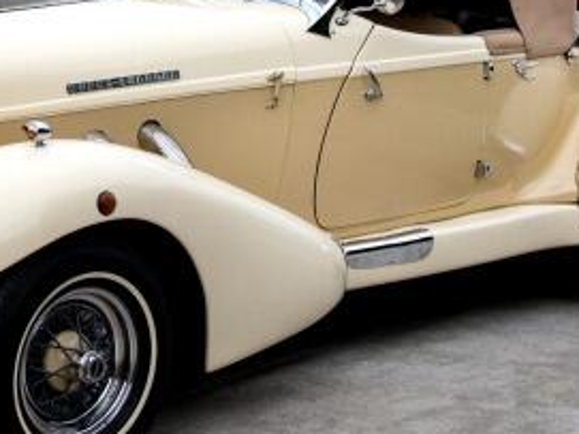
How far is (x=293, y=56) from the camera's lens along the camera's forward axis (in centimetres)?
662

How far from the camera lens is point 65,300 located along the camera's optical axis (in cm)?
543

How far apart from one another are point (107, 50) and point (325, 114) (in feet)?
3.15

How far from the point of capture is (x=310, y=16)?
268 inches

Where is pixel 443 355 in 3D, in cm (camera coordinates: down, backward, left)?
(52, -678, -57)

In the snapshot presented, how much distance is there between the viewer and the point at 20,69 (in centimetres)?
590

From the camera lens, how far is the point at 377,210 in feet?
22.8

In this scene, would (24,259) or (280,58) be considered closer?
(24,259)

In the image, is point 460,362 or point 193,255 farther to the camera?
point 460,362

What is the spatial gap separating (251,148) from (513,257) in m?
1.64

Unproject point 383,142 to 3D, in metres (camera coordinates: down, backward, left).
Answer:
(-0.29, -6.95, -0.36)

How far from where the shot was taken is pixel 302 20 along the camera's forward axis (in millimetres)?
6762

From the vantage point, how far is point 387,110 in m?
6.94

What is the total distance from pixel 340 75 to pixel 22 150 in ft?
5.41

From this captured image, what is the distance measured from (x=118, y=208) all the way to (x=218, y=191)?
1.68ft

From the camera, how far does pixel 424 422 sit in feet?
19.5

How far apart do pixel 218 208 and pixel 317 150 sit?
1.01 meters

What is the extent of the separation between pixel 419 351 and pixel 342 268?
671 millimetres

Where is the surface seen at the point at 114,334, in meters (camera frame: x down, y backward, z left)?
(0.36, -5.57, 0.54)

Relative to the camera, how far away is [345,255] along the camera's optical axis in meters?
6.54
